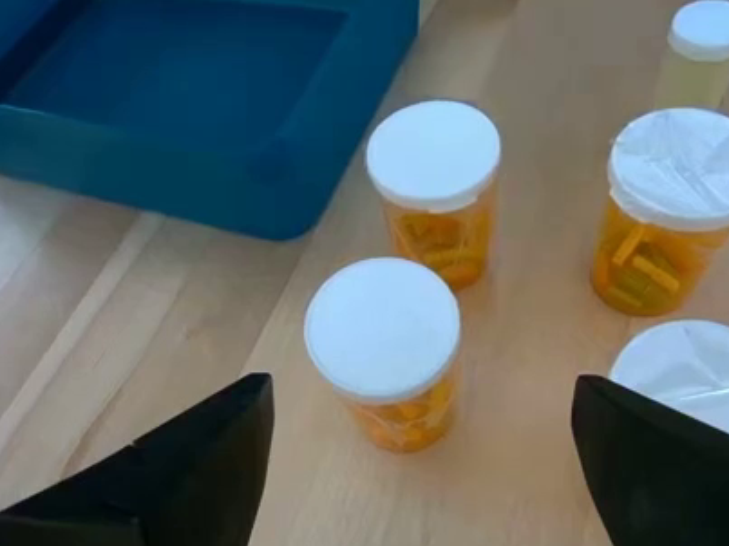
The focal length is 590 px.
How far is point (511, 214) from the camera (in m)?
0.266
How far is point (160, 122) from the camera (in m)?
0.332
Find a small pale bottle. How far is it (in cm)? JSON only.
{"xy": [710, 38], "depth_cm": 21.4}
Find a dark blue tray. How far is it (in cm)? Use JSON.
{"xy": [163, 94], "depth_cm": 34.5}
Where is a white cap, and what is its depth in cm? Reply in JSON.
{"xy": [431, 149], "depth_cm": 20.0}
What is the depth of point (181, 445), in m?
0.077
